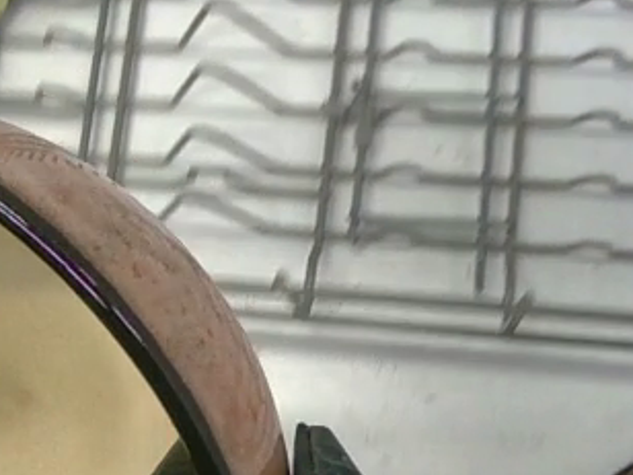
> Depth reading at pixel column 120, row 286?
Approximately 9.9cm.
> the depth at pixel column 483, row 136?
Approximately 41.4cm.
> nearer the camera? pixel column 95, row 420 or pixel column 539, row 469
Pixel column 95, row 420.
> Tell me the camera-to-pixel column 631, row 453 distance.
Approximately 37.6cm.
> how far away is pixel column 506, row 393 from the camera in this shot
Approximately 38.6cm.
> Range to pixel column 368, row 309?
Approximately 40.0cm.
